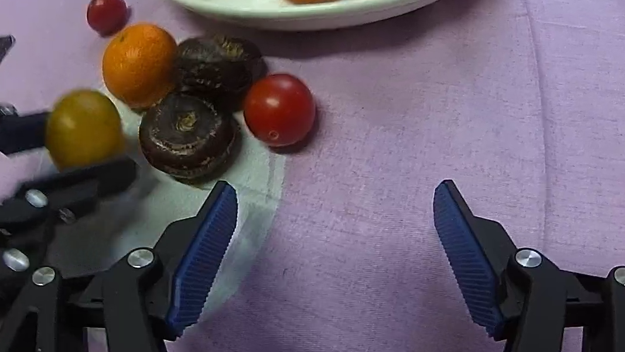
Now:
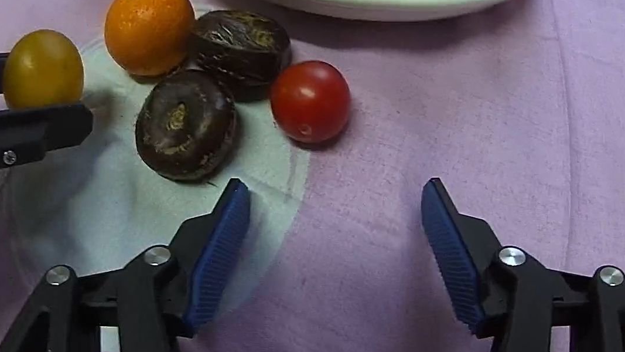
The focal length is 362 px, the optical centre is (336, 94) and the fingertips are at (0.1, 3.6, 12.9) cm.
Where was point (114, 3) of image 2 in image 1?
[107, 49]
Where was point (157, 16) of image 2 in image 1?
[143, 54]
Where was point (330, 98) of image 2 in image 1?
[293, 104]
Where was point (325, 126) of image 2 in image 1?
[291, 130]
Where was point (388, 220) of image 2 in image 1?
[356, 208]
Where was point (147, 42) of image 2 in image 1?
[138, 78]
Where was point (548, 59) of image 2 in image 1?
[517, 35]
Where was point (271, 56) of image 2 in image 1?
[242, 74]
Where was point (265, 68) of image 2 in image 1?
[239, 83]
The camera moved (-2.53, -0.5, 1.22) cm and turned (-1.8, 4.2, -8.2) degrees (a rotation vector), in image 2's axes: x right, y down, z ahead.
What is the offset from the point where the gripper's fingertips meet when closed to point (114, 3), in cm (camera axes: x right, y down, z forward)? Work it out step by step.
Same point in image 1: (107, 49)
Lens distortion: too large to triangulate
Depth ≈ 13.8 cm
Right of the camera ≈ -10.1 cm
Down from the camera ≈ -4.1 cm
From the fingertips = (right, down, depth) - fingertips = (-10.1, -4.1, 13.8) - (0.1, 3.6, 12.9) = (-10.2, -7.7, 0.9) cm
Is that point where the fingertips would close? no
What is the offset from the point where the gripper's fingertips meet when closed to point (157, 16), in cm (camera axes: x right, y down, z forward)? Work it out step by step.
Same point in image 1: (143, 54)
Lens distortion: too large to triangulate
Depth ≈ 13.8 cm
Right of the camera ≈ -7.6 cm
Down from the camera ≈ -3.3 cm
From the fingertips = (right, down, depth) - fingertips = (-7.6, -3.3, 13.8) - (0.1, 3.6, 12.9) = (-7.7, -6.9, 0.9) cm
Is that point where the fingertips would close? no
